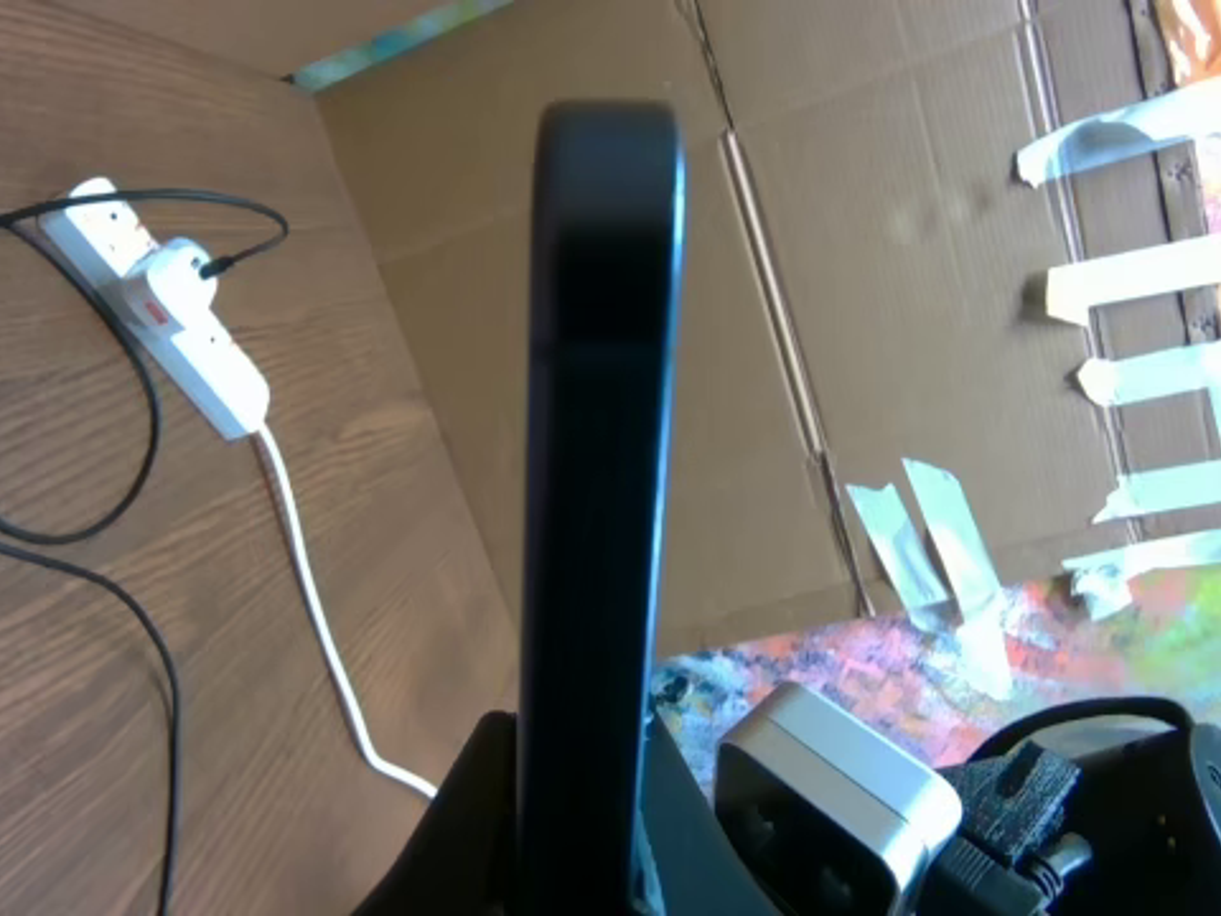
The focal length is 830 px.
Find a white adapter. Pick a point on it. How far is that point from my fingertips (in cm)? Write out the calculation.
Where the fingertips would meet: pixel (528, 752), depth ≈ 9.5 cm
White adapter: pixel (146, 278), depth ≈ 53.2 cm
Ahead = object depth - fingertip depth = 53.2 - 9.5 = 43.7 cm
Right of the fingertips ≈ -25.1 cm
Down from the fingertips ≈ -15.1 cm
Distance = √(ahead² + right² + down²) = √(43.7² + (-25.1)² + (-15.1)²) = 52.6 cm
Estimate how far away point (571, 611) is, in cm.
6.2
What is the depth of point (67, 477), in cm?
49.2
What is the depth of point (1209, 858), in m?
0.186
